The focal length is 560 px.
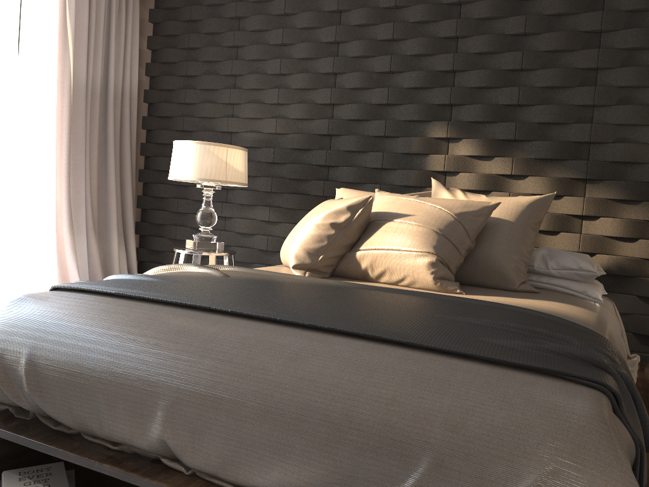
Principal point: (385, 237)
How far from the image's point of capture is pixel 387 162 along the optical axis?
3452 millimetres

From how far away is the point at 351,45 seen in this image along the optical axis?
356 cm

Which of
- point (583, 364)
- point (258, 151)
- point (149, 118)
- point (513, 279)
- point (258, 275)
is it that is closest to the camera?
point (583, 364)

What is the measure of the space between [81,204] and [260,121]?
4.33ft

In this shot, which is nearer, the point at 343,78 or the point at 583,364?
the point at 583,364

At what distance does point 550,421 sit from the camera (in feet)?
3.63

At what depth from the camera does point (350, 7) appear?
11.7 ft

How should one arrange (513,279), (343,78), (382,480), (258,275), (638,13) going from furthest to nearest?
1. (343,78)
2. (638,13)
3. (513,279)
4. (258,275)
5. (382,480)

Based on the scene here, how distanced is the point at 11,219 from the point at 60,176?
1.27 feet

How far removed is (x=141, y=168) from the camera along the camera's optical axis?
14.2 feet

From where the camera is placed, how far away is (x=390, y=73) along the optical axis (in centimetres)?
348

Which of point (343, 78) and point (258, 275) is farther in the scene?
point (343, 78)

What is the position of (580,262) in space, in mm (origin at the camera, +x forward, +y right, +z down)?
(2614, 911, 114)

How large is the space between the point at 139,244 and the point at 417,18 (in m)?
2.67

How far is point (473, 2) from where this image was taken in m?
3.27

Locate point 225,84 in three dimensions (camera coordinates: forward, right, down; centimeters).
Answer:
(395, -113, -109)

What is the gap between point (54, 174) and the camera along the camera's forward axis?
3.52 metres

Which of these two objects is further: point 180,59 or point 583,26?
point 180,59

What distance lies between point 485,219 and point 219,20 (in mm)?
2622

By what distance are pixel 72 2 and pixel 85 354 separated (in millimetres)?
3049

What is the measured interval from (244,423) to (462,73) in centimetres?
260

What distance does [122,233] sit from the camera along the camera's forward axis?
411 centimetres

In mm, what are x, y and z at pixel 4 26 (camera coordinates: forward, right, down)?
(3228, -2208, -1225)
